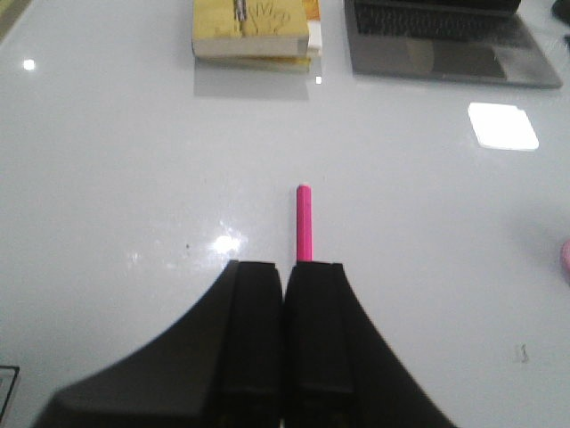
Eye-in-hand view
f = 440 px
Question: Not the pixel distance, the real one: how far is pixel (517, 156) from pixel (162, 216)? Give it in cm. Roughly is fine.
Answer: 42 cm

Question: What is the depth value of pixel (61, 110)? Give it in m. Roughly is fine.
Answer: 0.52 m

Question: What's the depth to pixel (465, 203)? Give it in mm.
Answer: 481 mm

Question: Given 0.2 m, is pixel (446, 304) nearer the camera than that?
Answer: no

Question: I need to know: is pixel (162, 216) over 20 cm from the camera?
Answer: yes

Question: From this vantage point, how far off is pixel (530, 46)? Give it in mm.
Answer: 679 mm

